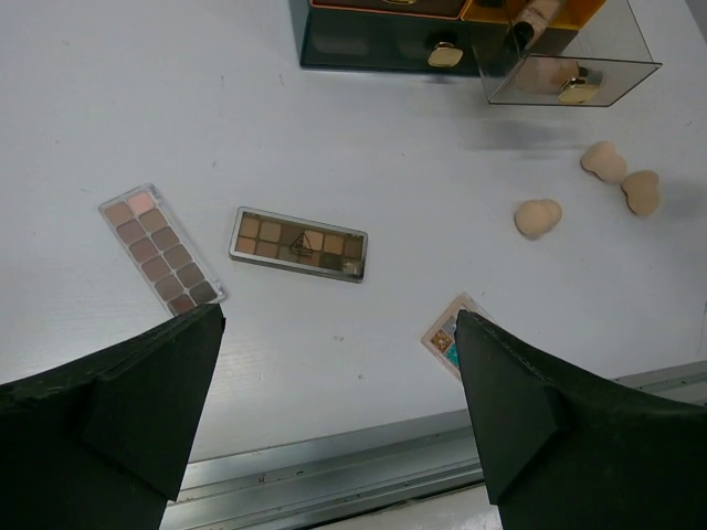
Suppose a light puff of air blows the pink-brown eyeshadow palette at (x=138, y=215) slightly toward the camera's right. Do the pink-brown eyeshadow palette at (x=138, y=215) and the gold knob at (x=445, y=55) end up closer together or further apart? closer together
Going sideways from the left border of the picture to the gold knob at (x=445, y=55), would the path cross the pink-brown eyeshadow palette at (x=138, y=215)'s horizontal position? yes
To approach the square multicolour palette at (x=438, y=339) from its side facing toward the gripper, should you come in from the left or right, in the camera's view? left
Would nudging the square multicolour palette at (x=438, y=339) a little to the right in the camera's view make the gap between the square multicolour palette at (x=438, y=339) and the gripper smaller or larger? larger
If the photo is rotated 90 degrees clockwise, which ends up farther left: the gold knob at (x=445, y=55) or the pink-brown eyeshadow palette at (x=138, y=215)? the pink-brown eyeshadow palette
